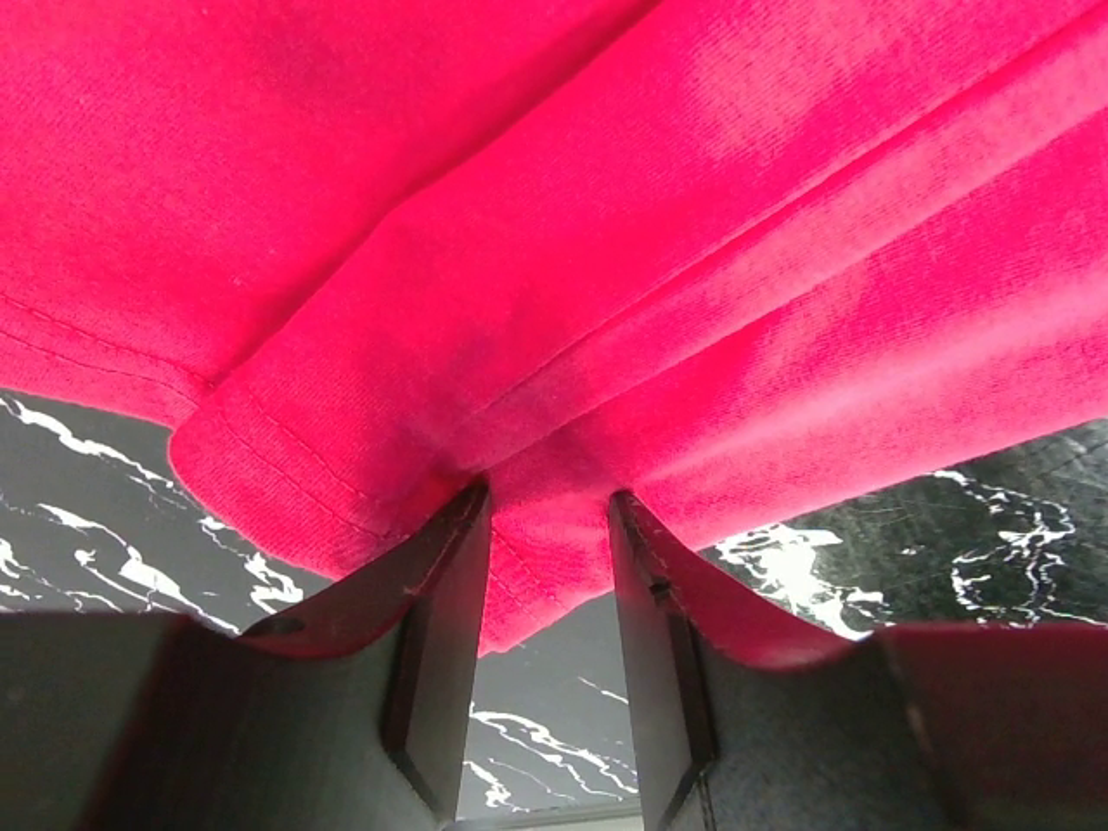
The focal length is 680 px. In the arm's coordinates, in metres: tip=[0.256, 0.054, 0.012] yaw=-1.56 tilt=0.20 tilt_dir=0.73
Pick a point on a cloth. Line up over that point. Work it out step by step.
Cloth: at (748, 264)
Spot straight below the gripper: (547, 509)
Gap right in the picture ≈ 0.033 m
Gap up in the picture ≈ 0.062 m
Picture right, in the arm's axes = (cos(yaw), sin(yaw)) = (cos(-1.56), sin(-1.56)) = (0.011, -1.000)
Picture up, in the arm's axes = (-sin(yaw), cos(yaw)) = (1.000, 0.011)
Move = gap right × picture right + gap up × picture up = 0.033 × (0.011, -1.000) + 0.062 × (1.000, 0.011) = (0.062, -0.032) m
New position = tip + move = (0.256, 0.054) + (0.062, -0.032) = (0.318, 0.022) m
Length of the move = √(0.062² + (-0.032)²) = 0.070 m
Already lined up (within 0.02 m)? 0.070 ≥ 0.02, so no
